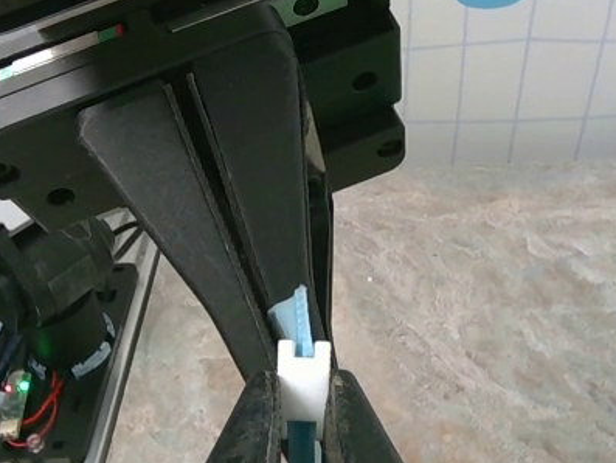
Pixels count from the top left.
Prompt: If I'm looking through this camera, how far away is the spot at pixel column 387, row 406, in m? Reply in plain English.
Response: From the viewpoint of this photo, the spot at pixel column 387, row 406 is 0.468 m away.

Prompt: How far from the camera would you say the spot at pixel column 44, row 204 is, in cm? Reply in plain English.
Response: Looking through the camera, the spot at pixel column 44, row 204 is about 14.4 cm away.

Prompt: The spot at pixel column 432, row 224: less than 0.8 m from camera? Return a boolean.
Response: True

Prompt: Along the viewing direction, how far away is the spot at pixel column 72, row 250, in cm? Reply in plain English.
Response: The spot at pixel column 72, row 250 lies at roughly 42.3 cm from the camera.

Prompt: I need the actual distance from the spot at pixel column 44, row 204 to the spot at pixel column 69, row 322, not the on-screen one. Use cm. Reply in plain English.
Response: The 3D distance between the spot at pixel column 44, row 204 and the spot at pixel column 69, row 322 comes to 33.8 cm.

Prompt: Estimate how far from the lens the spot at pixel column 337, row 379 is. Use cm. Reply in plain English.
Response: Seen from the camera, the spot at pixel column 337, row 379 lies at a depth of 8.9 cm.

